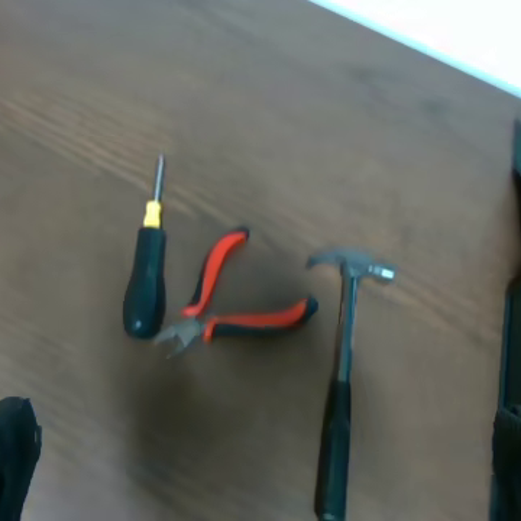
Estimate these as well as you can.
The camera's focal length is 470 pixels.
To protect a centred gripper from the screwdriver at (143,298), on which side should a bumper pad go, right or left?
Left
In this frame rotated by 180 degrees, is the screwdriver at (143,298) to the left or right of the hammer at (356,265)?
Right
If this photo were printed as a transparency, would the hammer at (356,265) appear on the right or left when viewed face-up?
Right
